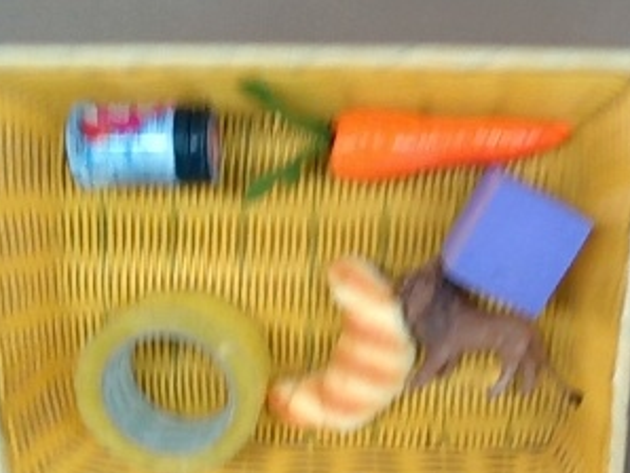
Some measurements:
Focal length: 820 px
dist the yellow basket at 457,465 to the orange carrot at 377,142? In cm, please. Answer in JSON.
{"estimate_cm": 21.9}
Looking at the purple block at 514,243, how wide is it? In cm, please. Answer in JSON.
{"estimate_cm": 6.7}
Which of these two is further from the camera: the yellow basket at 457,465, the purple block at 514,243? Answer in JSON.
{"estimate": "yellow basket"}
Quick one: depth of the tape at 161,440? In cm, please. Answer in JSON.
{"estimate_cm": 53.6}
